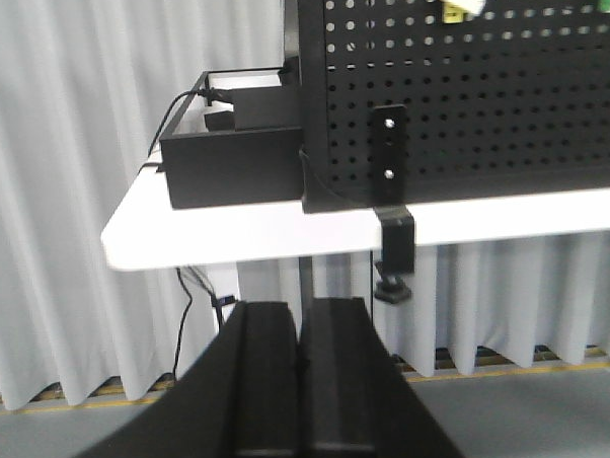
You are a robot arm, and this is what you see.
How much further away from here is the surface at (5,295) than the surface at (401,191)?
0.841 meters.
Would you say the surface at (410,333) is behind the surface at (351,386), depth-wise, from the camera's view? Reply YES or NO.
YES.
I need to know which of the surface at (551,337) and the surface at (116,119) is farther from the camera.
The surface at (551,337).
